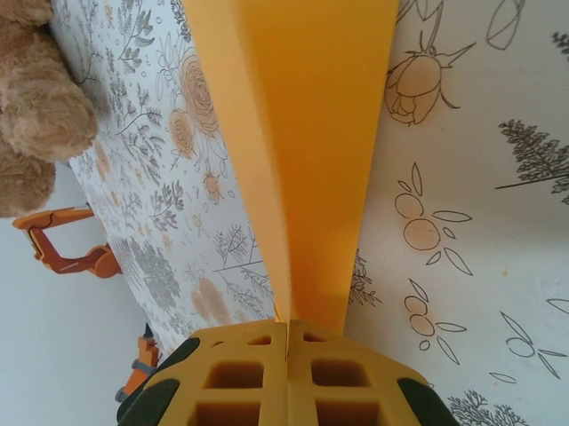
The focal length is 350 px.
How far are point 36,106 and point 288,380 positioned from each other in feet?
0.900

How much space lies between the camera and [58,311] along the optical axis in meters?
0.592

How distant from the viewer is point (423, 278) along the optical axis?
117 millimetres

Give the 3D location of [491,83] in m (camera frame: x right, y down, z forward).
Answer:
(0.048, -0.030, 0.081)

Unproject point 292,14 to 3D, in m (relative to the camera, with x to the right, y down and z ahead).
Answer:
(0.002, -0.055, 0.097)

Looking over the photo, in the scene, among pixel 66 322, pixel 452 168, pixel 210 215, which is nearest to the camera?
pixel 452 168

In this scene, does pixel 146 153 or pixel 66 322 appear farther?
pixel 66 322

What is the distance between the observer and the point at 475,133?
88 mm

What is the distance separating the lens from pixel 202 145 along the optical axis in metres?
0.199

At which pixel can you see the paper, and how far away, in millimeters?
[311, 133], 109 millimeters

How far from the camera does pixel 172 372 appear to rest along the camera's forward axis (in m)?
0.066

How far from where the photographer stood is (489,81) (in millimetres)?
81

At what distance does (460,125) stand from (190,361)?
8.5 cm

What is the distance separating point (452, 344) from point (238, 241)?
0.129m

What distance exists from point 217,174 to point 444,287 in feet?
0.434

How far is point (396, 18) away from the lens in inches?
3.58

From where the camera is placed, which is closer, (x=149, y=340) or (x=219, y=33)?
(x=219, y=33)

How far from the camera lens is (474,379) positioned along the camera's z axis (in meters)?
0.117
